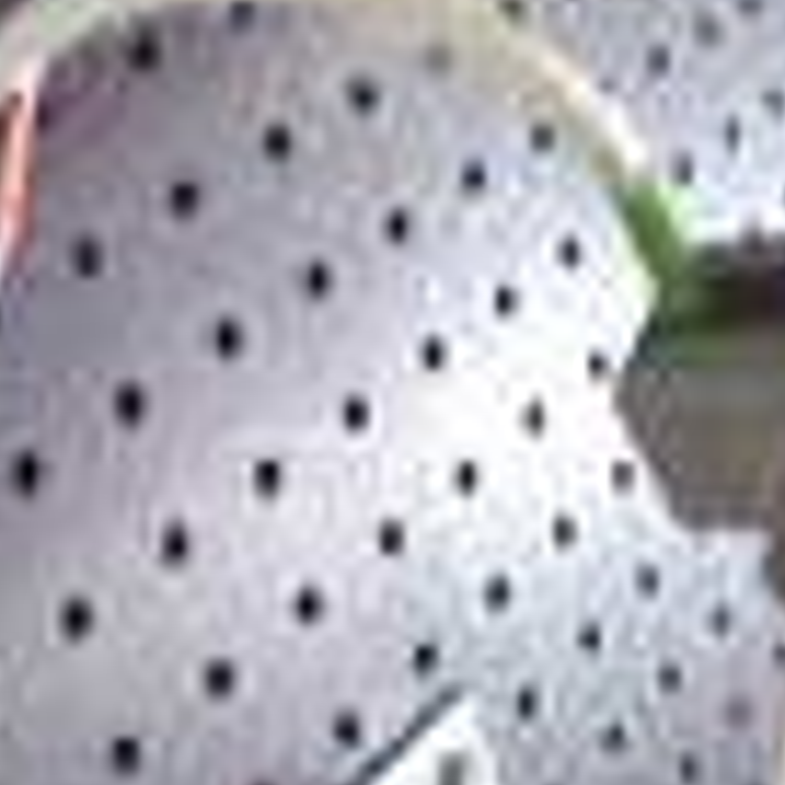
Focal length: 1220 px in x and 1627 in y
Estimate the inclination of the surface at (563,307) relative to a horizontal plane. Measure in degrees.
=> 0
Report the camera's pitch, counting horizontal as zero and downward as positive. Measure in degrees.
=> 55
